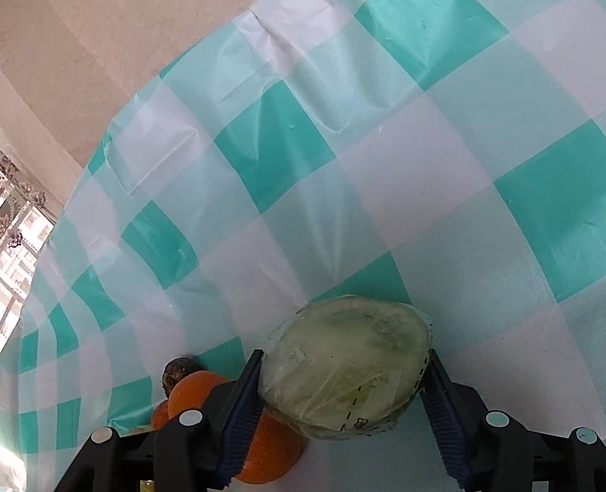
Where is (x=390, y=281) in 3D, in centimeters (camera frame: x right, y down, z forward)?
(4.0, 1.6, 14.1)

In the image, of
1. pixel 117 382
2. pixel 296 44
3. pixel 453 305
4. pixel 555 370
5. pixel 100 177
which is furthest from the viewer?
pixel 117 382

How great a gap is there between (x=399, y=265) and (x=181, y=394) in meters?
0.129

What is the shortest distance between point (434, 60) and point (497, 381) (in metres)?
0.145

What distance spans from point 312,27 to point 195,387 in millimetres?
194

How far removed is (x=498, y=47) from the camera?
0.105 m

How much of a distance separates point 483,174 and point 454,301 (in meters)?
0.055

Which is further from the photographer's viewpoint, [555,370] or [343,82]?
[343,82]

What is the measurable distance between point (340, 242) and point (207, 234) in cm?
8.8

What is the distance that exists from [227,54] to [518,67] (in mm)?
150

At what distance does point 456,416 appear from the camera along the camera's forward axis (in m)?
0.069

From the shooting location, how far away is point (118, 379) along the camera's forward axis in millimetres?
246

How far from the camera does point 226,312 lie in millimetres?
206

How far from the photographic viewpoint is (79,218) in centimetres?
22.3

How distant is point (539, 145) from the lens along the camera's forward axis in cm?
9.8

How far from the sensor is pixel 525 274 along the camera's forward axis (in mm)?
101

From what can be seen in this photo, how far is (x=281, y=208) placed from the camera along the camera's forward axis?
17.7 cm

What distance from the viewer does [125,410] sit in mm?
222

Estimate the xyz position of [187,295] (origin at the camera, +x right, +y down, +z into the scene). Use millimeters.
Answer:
(-85, 34, 220)

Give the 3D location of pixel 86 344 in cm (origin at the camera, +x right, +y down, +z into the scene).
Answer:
(-23.9, 9.6, 27.3)

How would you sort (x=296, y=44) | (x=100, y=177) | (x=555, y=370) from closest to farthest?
(x=555, y=370)
(x=296, y=44)
(x=100, y=177)

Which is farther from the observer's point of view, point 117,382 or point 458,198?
point 117,382

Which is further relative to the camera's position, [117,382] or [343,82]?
[117,382]
